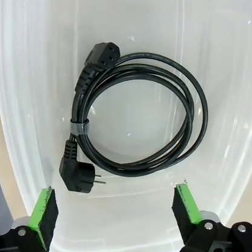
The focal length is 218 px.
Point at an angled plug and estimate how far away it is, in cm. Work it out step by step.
Position in the image: (75, 175)
Opposite edges: (60, 163), (95, 170)
Size in pixels = sqrt((95 - 60)**2 + (170 - 163)**2) = 36 px
Physical size ~ 4.0 cm
Depth = focal length * physical size / size in pixels = 218 * 4.0 / 36 = 24.2 cm
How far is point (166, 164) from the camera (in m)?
0.271
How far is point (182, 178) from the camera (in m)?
0.312
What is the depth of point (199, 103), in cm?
25.1
